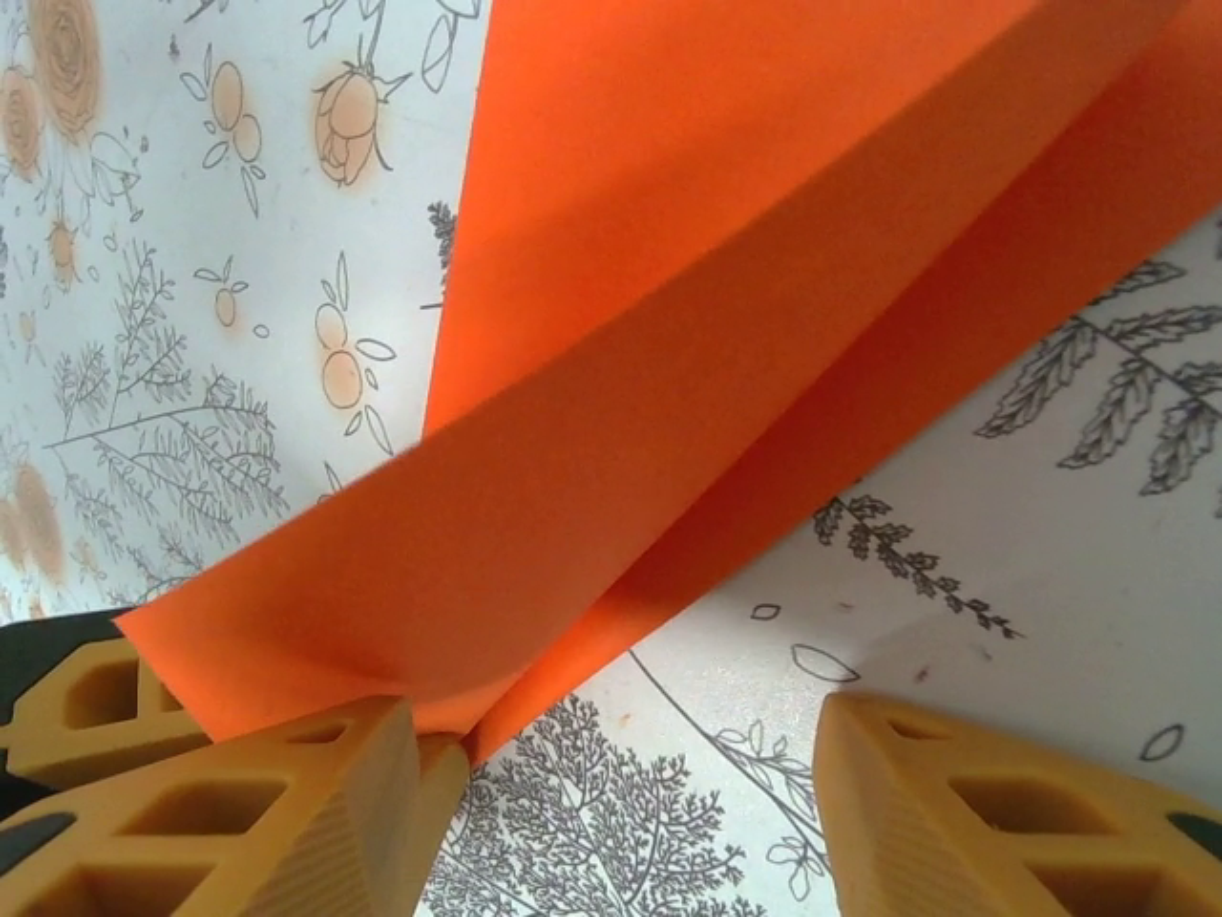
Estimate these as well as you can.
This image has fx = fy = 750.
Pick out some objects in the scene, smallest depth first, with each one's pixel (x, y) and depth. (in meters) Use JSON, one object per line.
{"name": "orange paper sheet", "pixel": [1131, 174], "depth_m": 0.063}
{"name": "orange paper sheet", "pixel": [680, 222], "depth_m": 0.090}

